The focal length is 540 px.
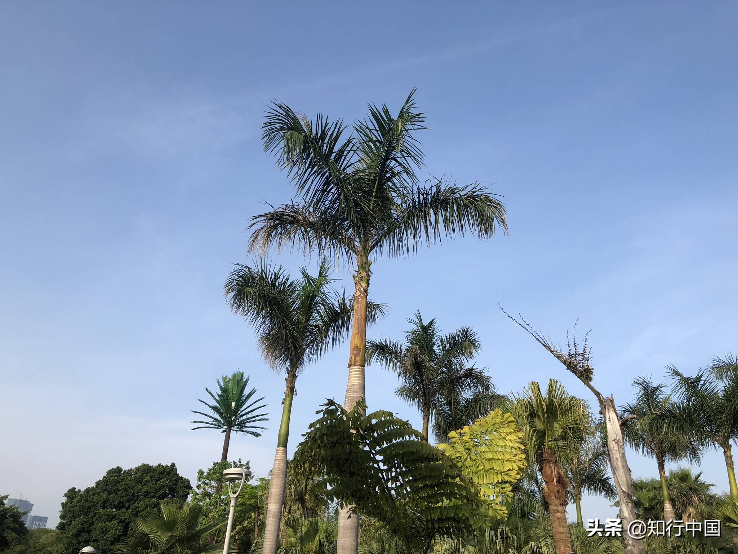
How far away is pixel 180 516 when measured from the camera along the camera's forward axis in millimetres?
14422

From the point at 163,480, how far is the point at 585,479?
120ft

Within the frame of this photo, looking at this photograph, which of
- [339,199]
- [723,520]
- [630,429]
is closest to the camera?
[339,199]

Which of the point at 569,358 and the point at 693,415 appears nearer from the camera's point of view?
the point at 569,358

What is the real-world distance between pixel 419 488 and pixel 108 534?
4575 centimetres

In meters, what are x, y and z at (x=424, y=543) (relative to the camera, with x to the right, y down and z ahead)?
(1.09, 5.22, 10.48)

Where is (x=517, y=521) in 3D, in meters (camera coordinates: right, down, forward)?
(4.39, 7.23, 15.83)

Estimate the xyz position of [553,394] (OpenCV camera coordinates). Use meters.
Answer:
(4.77, 3.04, 13.84)

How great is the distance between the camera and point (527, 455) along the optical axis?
14070 millimetres

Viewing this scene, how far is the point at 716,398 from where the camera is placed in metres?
22.5

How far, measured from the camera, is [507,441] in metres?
11.3

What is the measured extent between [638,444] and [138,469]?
43.0 m

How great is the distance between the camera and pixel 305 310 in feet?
64.8

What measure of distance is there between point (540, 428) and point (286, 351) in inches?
372

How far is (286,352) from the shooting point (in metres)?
19.5

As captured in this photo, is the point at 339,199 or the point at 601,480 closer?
the point at 339,199

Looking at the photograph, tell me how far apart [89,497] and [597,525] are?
46.7 metres

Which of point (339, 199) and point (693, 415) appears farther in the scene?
point (693, 415)

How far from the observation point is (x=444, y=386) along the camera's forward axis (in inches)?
971

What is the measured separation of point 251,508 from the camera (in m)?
28.8

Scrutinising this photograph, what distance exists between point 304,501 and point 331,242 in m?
16.1

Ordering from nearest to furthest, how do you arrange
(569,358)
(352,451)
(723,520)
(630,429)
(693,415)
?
(352,451)
(569,358)
(723,520)
(693,415)
(630,429)

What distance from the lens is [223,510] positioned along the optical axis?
30.7m
